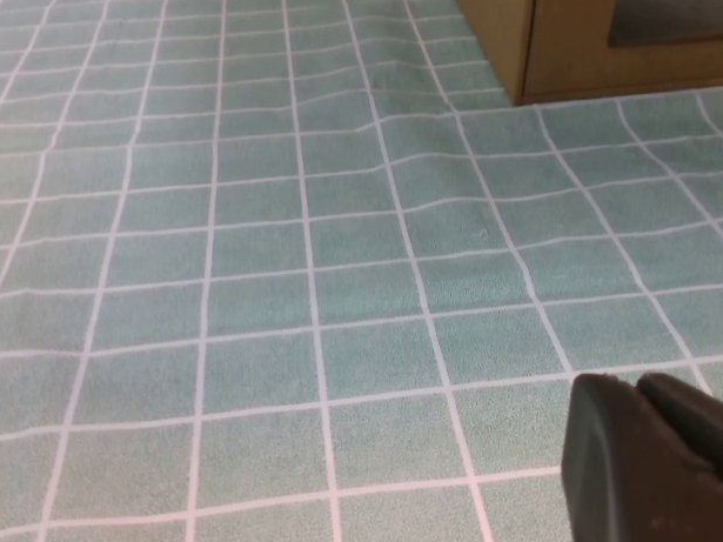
depth from camera for pixel x=379, y=443 Answer: 250 millimetres.
Which is at less depth: pixel x=93, y=219 or pixel x=636, y=362? Answer: Pixel x=636, y=362.
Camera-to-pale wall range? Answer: No pale wall in this image.
Find the box and give the pixel. Answer: x=568, y=44
